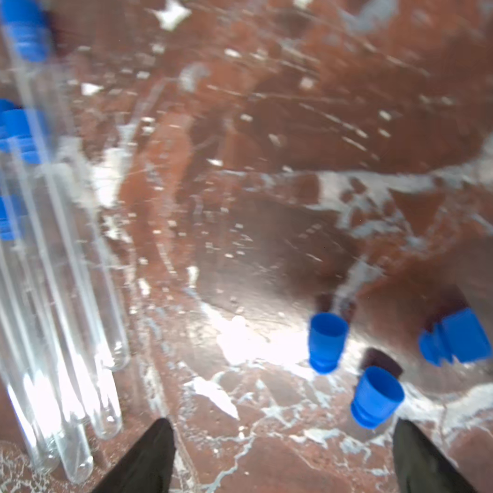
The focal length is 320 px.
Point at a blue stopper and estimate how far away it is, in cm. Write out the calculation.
Location: (380, 392)
Endpoints: (355, 420), (392, 375)
Apparent size = √((392 − 355)² + (420 − 375)²) = 58 px
Physical size ≈ 2.3 cm
Distance = focal length × physical size / apparent size = 320 × 2.3 / 58 = 12.7 cm
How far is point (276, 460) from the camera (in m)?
0.15
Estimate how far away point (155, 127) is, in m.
0.14
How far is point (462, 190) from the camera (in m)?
0.11
